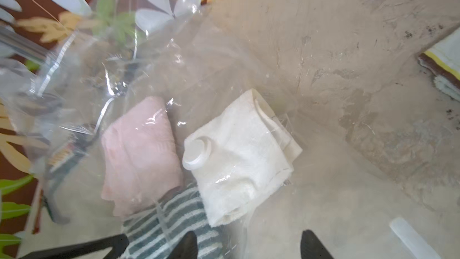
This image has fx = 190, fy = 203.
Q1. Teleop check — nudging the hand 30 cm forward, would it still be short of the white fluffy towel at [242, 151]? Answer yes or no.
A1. no

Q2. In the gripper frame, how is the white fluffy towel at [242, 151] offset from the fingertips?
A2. 1.0 cm to the left; 5.5 cm down; 17.1 cm forward

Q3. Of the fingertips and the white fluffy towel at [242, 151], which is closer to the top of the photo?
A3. the white fluffy towel at [242, 151]

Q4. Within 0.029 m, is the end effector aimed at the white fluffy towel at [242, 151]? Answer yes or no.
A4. no

